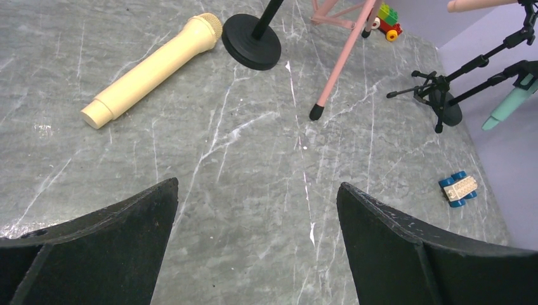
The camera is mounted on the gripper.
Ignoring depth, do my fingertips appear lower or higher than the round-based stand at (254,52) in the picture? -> Lower.
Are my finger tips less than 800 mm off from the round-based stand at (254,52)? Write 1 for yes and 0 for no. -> 1
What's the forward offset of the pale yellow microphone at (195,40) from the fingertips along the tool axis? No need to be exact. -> 279 mm.
